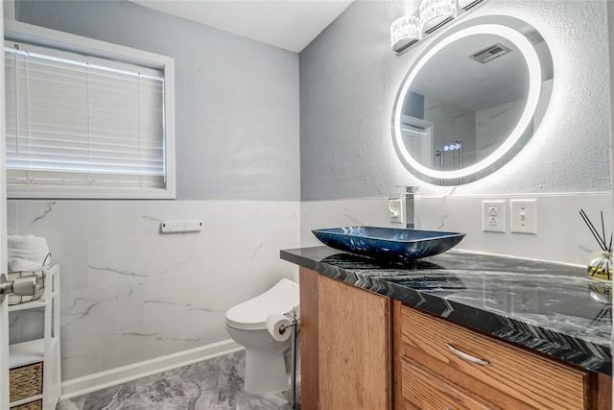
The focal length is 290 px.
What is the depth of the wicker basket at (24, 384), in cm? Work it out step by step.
Endpoints: (42, 361), (10, 402)
Real size ≈ 23.2 cm
Size in the image = √((42 − 10)² + (402 − 361)²) = 52 px
Depth = focal length × real size / size in the image = 290 × 23.2 / 52 = 129.4 cm
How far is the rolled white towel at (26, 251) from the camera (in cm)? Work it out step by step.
Endpoints: (7, 253), (50, 253)
Real size ≈ 20.3 cm
Size in the image = 50 − 7 = 43 px
Depth = focal length × real size / size in the image = 290 × 20.3 / 43 = 136.9 cm
